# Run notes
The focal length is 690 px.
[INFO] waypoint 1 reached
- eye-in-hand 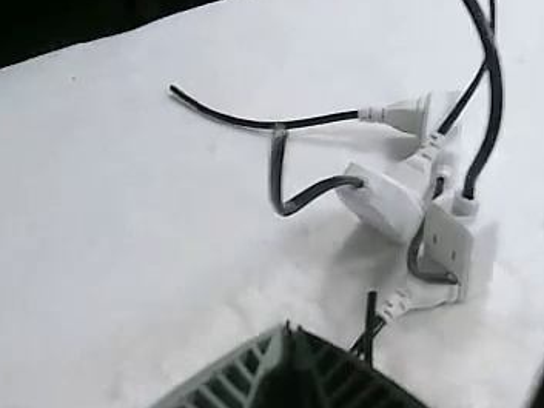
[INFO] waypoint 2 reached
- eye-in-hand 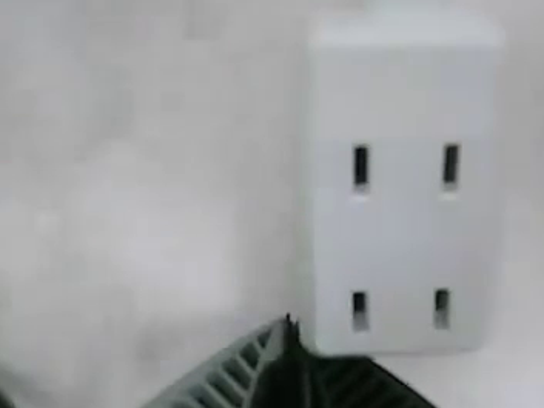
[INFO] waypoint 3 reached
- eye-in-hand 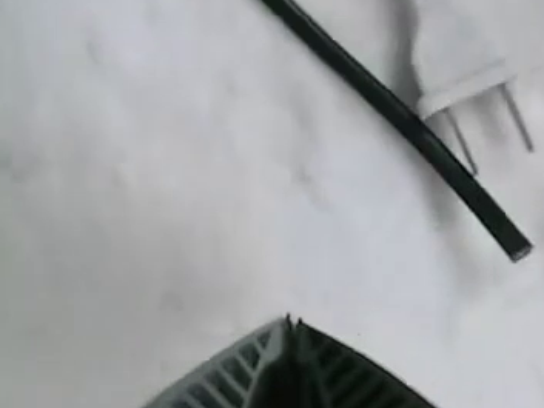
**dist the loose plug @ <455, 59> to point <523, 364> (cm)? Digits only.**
7.0

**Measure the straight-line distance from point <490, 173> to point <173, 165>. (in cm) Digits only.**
7.3

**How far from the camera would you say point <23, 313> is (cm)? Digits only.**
18.0

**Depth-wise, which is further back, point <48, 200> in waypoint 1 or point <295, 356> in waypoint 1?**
point <48, 200> in waypoint 1

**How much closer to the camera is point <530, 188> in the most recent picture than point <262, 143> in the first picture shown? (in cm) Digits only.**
23.5

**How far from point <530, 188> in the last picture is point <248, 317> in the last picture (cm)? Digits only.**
7.2

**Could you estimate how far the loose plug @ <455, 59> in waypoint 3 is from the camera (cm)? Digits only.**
14.7

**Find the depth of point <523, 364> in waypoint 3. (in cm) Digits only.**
15.4

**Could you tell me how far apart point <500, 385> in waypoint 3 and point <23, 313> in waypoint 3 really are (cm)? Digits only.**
11.7

